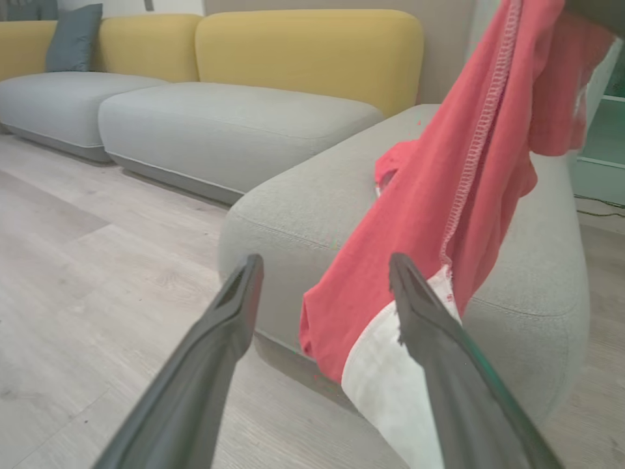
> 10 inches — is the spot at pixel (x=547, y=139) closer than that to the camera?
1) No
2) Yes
2
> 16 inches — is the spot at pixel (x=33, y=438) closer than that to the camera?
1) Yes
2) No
2
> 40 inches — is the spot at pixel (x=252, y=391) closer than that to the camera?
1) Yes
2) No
1
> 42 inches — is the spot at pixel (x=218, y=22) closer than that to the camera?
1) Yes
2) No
2
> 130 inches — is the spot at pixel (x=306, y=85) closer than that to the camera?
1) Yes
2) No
1
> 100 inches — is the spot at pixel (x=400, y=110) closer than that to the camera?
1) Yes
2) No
1
